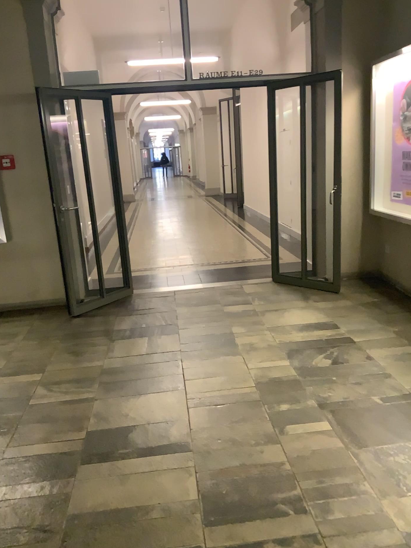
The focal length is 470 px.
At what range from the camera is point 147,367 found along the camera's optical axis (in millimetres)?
3390

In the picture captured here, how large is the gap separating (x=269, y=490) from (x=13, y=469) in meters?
1.28

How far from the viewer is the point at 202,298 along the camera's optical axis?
4.82 metres

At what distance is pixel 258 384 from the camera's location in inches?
120

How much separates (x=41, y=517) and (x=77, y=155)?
332 centimetres

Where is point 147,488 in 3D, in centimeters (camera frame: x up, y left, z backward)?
(-98, 26, -217)

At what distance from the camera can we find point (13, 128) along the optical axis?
4511 millimetres

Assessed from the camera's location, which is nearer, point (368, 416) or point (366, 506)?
point (366, 506)

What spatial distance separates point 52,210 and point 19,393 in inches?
77.0

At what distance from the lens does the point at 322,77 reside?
481 centimetres

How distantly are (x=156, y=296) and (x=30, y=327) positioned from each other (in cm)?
129

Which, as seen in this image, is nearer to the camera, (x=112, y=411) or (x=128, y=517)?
(x=128, y=517)

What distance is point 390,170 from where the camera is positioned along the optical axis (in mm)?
4594

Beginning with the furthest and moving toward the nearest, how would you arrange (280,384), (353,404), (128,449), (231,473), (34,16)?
(34,16) → (280,384) → (353,404) → (128,449) → (231,473)

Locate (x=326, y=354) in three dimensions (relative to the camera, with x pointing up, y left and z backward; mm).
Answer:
(-581, -879, -3425)

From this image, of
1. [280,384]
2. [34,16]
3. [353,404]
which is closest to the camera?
[353,404]

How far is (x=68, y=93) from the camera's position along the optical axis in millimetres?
4289

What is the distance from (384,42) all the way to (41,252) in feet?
12.9

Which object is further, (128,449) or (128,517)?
(128,449)

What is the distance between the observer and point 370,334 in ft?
12.3

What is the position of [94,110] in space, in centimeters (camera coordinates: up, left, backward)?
(159, 108, -457)

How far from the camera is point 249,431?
101 inches

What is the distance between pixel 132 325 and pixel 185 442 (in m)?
1.88
